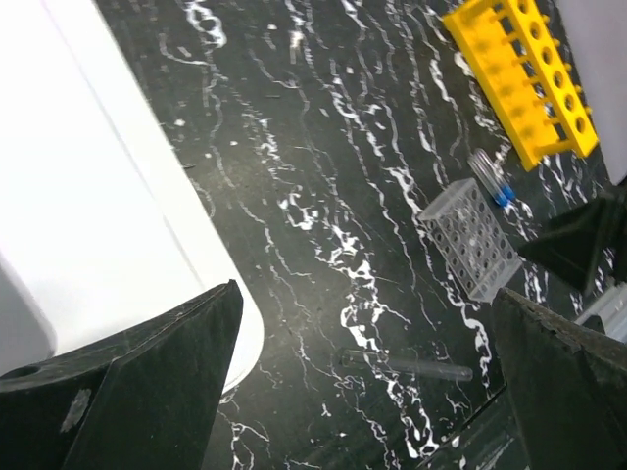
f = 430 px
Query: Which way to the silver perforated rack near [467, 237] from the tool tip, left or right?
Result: Right.
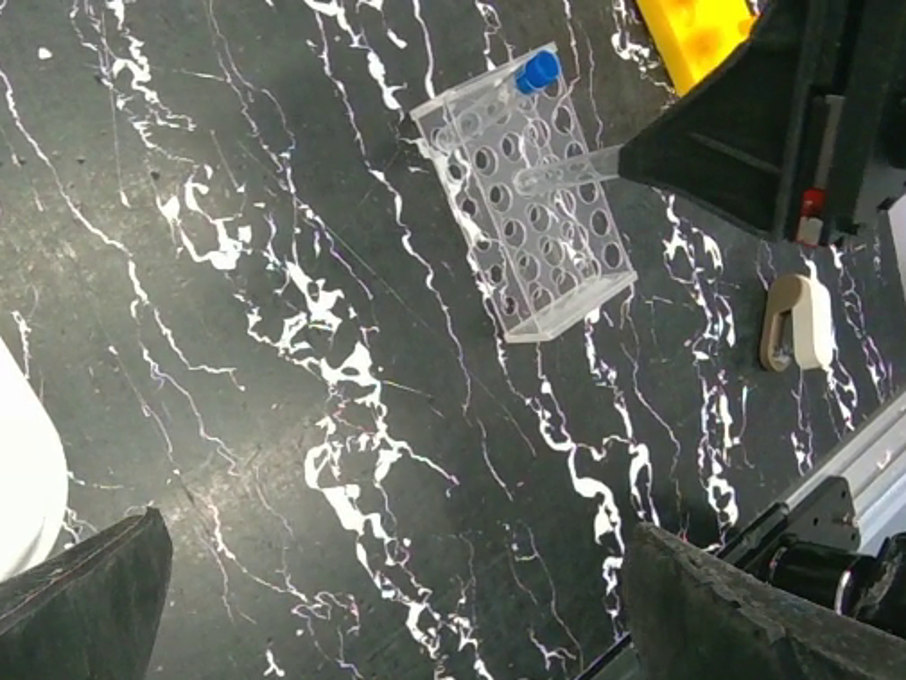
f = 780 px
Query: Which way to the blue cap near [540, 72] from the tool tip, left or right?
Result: Right.
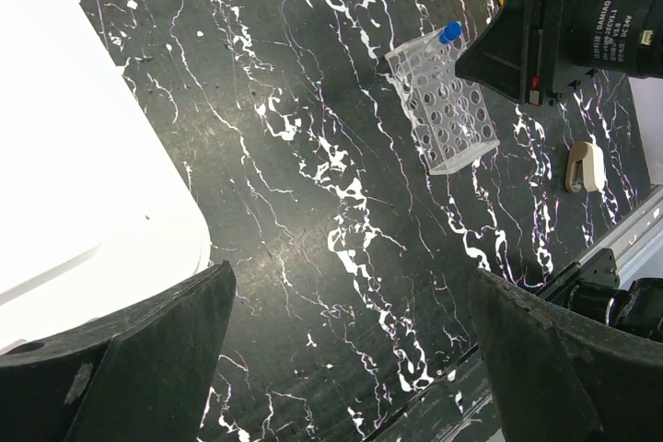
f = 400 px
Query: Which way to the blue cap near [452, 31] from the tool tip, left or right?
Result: Right.
